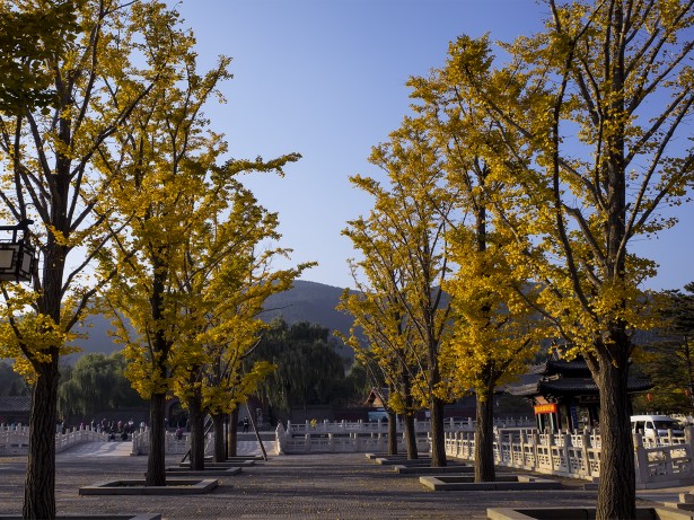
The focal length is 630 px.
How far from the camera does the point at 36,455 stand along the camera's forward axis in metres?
9.75

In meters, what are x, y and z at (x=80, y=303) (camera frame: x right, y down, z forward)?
(-4.64, 0.77, 10.85)

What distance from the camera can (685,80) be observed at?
968 cm

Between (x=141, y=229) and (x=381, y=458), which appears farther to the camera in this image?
(x=381, y=458)

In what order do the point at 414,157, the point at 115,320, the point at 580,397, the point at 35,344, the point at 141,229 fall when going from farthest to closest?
the point at 580,397
the point at 414,157
the point at 115,320
the point at 141,229
the point at 35,344

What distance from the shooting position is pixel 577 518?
10.0 meters

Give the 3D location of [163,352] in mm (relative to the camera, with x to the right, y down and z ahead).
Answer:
(-4287, 2157, 14598)

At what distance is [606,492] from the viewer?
893 centimetres

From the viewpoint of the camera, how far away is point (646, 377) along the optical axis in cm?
5209

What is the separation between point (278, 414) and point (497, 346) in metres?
55.3

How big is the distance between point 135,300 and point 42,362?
3.80 m

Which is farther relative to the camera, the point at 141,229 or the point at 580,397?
the point at 580,397

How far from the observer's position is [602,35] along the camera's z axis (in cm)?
1033

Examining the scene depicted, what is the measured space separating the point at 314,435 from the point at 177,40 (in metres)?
38.7

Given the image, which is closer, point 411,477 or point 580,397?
point 411,477

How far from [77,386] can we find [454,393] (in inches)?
2032

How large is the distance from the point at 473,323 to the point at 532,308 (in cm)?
328

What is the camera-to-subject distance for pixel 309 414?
61.0 meters

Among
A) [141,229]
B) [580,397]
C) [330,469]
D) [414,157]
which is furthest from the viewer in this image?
[580,397]

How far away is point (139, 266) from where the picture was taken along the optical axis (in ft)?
45.8

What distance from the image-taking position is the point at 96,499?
1436 centimetres

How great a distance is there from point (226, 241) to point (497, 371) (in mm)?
7566

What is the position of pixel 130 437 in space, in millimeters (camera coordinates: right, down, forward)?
(-17258, 14114, 49785)
